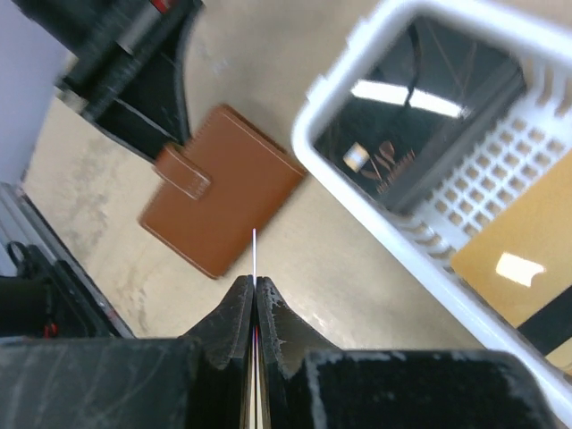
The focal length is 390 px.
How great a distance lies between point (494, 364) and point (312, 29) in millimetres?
285

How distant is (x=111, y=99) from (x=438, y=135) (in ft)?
0.60

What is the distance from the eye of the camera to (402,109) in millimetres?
193

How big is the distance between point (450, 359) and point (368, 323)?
198 millimetres

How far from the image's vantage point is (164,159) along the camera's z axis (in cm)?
25.7

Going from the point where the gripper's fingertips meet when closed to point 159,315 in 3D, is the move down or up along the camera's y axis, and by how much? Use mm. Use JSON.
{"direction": "down", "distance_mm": 59}

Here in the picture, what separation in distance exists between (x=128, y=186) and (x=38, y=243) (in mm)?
193

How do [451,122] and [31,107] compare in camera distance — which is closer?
[451,122]

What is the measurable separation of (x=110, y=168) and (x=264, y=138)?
236 millimetres

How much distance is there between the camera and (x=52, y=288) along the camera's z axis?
410 millimetres

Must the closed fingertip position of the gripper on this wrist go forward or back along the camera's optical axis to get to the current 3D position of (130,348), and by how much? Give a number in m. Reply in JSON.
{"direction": "back", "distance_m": 0.115}

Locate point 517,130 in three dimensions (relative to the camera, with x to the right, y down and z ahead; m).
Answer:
(0.111, -0.040, 0.193)

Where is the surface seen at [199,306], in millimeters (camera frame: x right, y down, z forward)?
(-68, 72, 300)

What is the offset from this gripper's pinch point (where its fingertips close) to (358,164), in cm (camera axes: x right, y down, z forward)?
(4.8, -5.3, 5.3)

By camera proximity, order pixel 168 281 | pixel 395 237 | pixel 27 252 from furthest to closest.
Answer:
pixel 27 252 > pixel 168 281 > pixel 395 237

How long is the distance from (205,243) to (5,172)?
51.6 centimetres

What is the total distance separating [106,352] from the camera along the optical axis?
0.105 feet

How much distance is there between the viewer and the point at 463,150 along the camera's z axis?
0.644 feet

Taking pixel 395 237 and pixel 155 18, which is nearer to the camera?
pixel 395 237

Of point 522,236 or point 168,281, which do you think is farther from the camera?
point 168,281

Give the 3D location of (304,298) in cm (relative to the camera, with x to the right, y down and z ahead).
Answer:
(1.1, 5.3, 24.9)

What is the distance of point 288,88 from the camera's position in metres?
0.28

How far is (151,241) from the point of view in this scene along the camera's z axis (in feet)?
1.14

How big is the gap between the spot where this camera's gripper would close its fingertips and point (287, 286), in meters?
0.11

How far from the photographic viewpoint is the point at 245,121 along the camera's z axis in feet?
0.84

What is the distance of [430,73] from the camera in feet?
0.62

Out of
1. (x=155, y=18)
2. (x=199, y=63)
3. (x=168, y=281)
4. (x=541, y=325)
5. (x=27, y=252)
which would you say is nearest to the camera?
(x=541, y=325)
